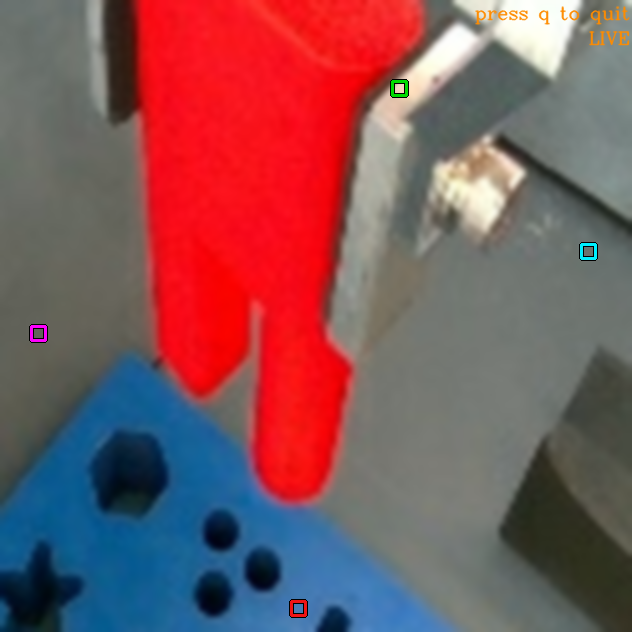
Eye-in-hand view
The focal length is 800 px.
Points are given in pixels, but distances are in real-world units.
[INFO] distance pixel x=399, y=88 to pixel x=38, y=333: 38 centimetres
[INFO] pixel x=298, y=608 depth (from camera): 39 centimetres
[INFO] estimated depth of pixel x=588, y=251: 60 centimetres
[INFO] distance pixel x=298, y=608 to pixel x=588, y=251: 32 centimetres
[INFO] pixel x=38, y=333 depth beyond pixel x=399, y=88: 34 centimetres
